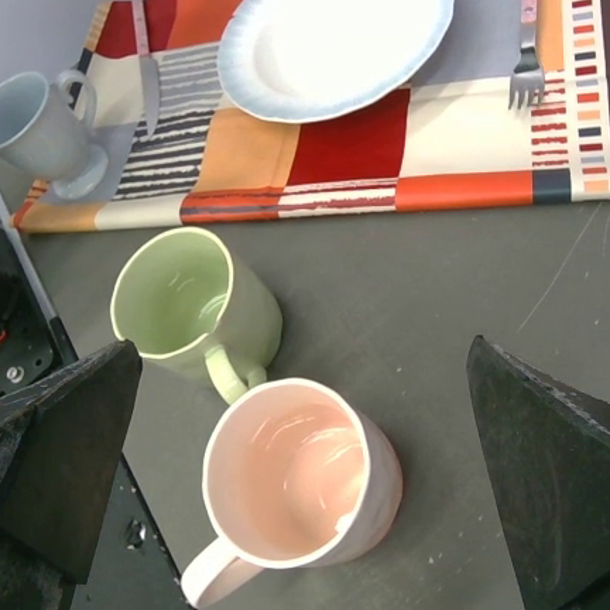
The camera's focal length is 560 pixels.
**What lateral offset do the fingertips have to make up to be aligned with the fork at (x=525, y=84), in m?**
0.16 m to the right

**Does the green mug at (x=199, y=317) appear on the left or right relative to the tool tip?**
Left

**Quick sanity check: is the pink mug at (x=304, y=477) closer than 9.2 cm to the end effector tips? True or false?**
False

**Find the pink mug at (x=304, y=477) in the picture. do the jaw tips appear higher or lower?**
Higher

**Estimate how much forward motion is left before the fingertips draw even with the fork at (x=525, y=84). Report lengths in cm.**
30 cm

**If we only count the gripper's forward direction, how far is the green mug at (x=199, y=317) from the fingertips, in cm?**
16 cm

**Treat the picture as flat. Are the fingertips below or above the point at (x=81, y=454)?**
Above

